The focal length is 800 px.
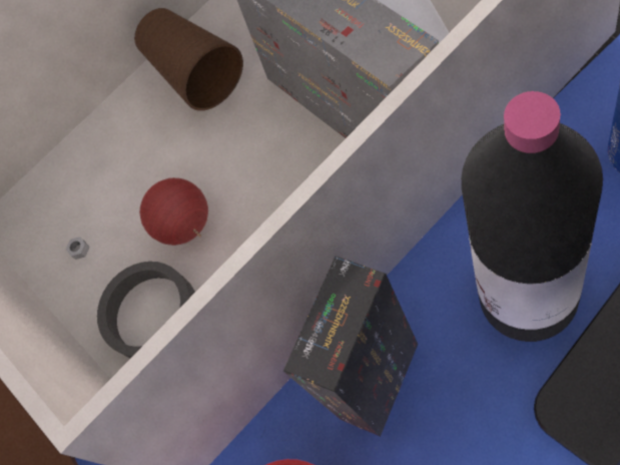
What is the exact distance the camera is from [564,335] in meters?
0.692

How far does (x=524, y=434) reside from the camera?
2.195 feet

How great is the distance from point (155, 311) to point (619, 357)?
0.432m

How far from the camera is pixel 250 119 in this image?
855 millimetres

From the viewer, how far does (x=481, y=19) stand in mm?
576

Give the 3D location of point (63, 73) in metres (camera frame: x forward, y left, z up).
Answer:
(0.850, 0.257, 0.166)

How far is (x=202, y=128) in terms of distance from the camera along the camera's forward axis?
865 mm

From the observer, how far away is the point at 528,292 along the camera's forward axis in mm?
575

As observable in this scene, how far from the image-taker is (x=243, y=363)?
64.4 cm

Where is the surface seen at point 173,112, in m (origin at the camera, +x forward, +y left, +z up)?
(0.883, 0.148, 0.131)

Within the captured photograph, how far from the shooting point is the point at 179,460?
0.671m

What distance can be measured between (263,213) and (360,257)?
0.159 metres

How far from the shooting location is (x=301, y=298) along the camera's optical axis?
647mm

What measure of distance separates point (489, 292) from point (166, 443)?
0.279m

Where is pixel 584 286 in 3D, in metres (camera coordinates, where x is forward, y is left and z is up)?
(0.705, -0.243, -0.047)

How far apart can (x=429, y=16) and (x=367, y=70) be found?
16.6 cm

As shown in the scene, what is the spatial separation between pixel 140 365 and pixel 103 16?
0.448m
